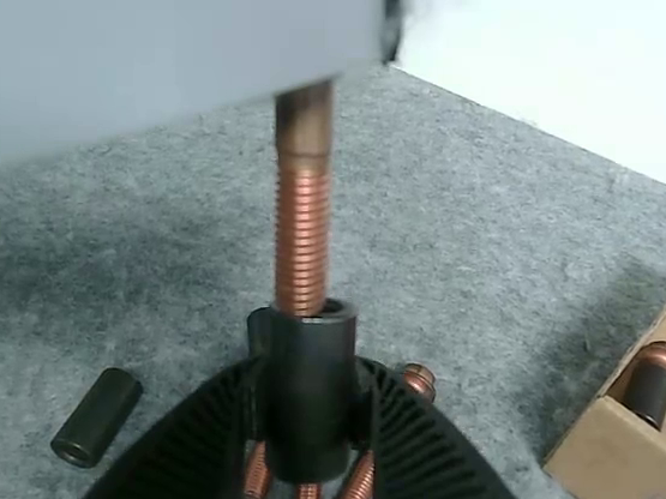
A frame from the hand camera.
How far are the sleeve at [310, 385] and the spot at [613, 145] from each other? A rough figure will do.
398 mm
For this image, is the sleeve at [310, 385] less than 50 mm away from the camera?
nope
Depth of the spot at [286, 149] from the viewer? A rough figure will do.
103 mm
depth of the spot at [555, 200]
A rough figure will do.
371 mm
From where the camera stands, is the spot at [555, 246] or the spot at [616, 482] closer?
the spot at [616, 482]
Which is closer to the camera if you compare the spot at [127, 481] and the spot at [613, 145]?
the spot at [127, 481]
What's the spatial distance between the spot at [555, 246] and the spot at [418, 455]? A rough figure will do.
271 mm
